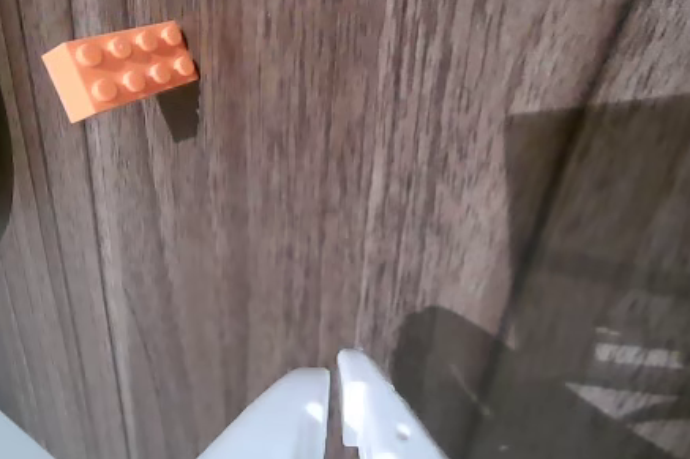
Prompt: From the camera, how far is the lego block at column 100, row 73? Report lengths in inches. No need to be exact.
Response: 5

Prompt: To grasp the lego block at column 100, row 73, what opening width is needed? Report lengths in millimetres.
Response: 16

